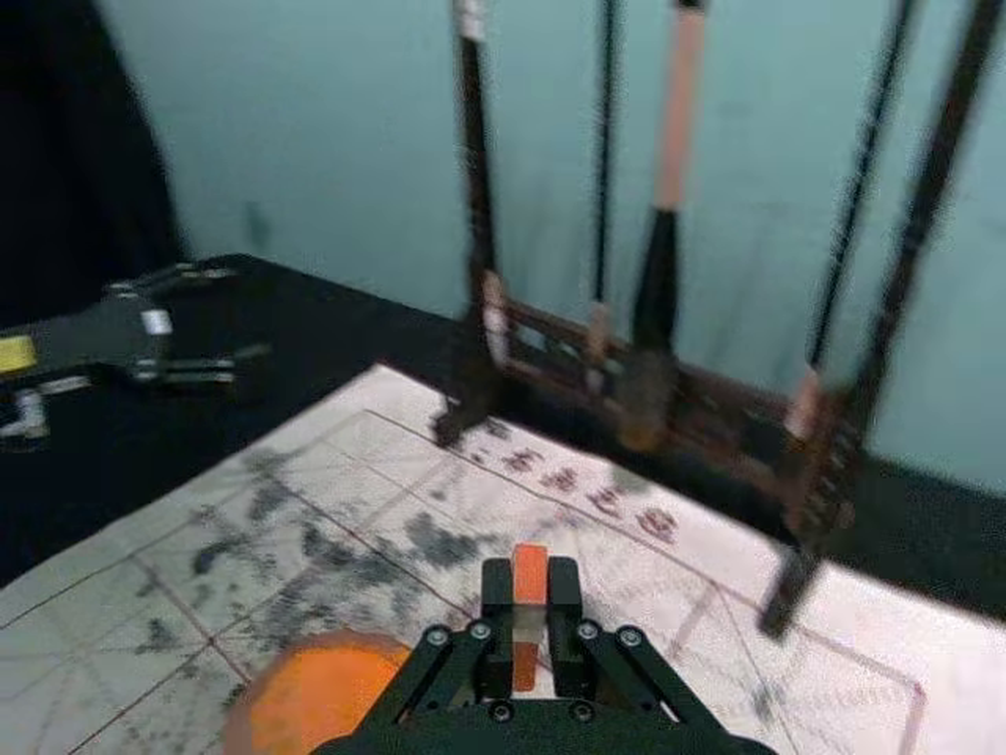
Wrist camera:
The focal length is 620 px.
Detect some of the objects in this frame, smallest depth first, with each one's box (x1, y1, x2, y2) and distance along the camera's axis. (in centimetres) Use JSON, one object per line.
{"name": "orange round object", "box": [225, 631, 409, 755], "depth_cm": 28.9}
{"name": "brown wooden brush rack", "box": [434, 299, 854, 637], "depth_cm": 33.6}

